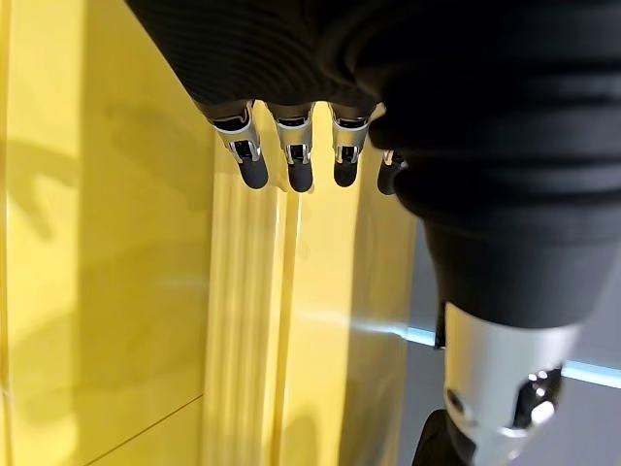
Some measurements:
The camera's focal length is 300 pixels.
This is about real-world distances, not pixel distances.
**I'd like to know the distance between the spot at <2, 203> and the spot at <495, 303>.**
Roughly 22.1 cm in a straight line.

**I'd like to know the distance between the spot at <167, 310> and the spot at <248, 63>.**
Roughly 24.9 cm in a straight line.

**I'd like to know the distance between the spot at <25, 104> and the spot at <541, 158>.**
Roughly 23.1 cm in a straight line.

